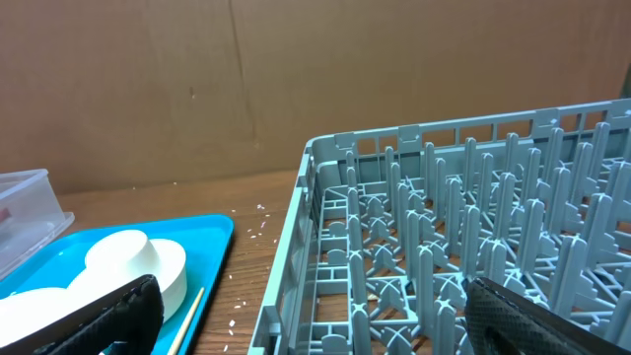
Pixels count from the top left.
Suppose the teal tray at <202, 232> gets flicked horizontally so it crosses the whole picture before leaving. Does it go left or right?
right
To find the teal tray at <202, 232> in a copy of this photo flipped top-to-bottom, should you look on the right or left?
left
